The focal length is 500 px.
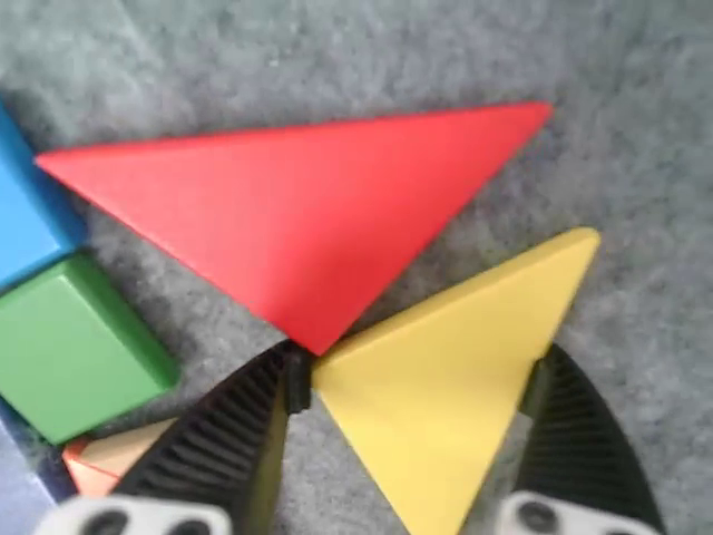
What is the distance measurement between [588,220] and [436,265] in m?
0.033

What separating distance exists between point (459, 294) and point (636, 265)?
0.127ft

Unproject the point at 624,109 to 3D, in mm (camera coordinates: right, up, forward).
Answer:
(53, 30, 99)

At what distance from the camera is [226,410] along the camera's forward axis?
9.5 centimetres

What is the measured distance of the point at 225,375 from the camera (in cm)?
12.1

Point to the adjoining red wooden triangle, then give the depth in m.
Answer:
(302, 213), 0.100 m

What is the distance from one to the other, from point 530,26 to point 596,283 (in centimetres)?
5.5

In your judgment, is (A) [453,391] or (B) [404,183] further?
(A) [453,391]

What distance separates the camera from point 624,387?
120mm

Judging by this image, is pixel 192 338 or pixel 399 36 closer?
pixel 399 36

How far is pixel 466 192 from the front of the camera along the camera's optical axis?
99 mm

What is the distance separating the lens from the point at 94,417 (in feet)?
0.374

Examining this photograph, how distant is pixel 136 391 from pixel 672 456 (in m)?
0.130

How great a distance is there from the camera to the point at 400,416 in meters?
0.121

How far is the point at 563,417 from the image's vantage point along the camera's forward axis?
0.318 feet

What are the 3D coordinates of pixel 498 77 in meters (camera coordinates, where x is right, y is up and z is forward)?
(0.028, 0.035, 0.097)

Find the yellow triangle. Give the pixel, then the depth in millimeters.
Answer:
[468, 323], 111 millimeters

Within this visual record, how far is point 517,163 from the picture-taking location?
4.05 inches
